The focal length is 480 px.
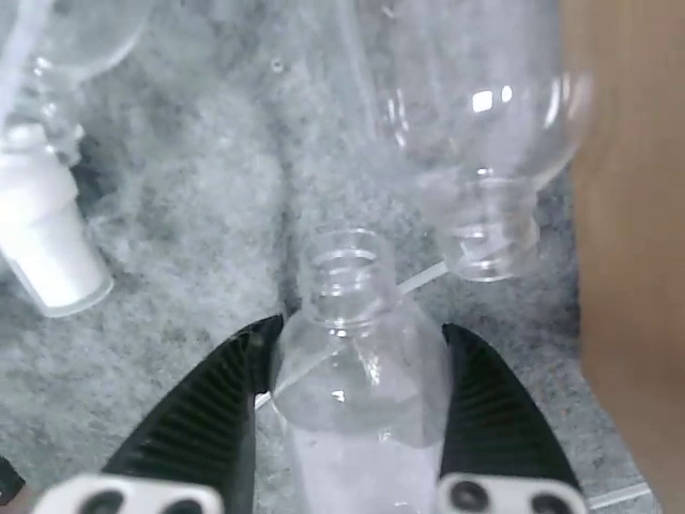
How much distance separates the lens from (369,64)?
11.3 cm

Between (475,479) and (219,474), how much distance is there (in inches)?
1.72

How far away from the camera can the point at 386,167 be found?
0.407ft

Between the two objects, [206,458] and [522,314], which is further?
[522,314]

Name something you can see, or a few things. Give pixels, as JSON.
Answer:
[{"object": "uncapped bottle", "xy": [354, 376]}]

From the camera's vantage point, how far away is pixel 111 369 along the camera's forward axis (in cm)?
15.5

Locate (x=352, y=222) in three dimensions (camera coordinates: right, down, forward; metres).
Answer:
(0.004, -0.009, 0.131)

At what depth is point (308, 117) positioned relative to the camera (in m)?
0.119

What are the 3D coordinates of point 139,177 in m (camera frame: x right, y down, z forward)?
(-0.051, -0.020, 0.126)

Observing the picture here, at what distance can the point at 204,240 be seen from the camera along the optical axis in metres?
0.132

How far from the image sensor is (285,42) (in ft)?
0.367

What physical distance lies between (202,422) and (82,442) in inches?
3.92

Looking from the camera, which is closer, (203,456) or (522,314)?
(203,456)

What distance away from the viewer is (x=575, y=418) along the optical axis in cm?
16.5

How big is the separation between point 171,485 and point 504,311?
10.5 centimetres

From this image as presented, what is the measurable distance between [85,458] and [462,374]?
0.139 meters

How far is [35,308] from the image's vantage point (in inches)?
5.65

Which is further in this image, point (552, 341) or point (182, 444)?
point (552, 341)
